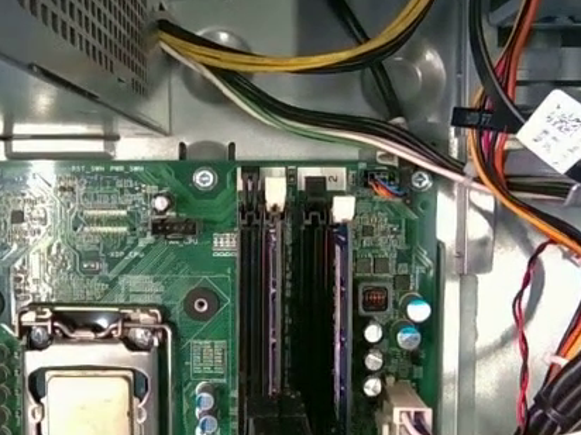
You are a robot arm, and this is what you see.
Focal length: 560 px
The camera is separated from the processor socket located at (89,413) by 7.3 inches.
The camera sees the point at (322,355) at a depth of 7.1 inches.
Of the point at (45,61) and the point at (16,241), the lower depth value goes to the point at (45,61).
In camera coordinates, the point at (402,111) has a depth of 7.9 inches.
